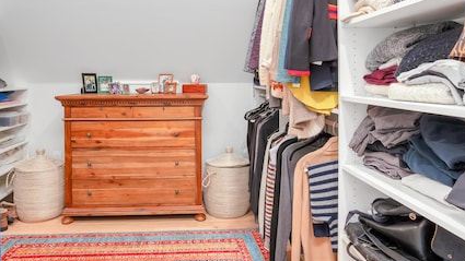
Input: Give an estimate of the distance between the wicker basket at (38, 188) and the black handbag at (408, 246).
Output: About 2.36 m, straight-line.
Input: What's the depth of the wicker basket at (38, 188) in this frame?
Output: 3.02 m or so.
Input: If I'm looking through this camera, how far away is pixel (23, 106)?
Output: Roughly 3.54 m from the viewpoint.
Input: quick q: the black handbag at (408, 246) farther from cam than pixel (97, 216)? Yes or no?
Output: No.
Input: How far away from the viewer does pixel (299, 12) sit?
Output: Maybe 1.92 m.
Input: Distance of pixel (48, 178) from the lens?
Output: About 3.05 m from the camera.
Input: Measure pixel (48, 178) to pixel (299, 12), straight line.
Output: About 2.09 m.
